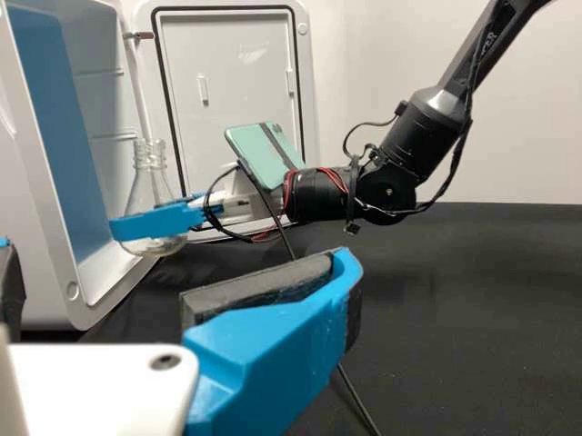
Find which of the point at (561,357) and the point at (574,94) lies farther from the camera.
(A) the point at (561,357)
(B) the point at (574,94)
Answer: (B) the point at (574,94)
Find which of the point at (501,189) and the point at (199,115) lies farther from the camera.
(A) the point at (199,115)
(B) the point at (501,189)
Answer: (B) the point at (501,189)
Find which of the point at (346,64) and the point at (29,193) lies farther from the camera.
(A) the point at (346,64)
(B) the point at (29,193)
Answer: (A) the point at (346,64)
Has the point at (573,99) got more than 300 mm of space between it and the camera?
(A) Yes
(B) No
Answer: (A) Yes
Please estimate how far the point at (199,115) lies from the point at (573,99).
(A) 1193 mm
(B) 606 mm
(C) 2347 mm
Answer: (B) 606 mm
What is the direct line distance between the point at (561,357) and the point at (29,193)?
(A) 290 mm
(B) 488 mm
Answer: (B) 488 mm
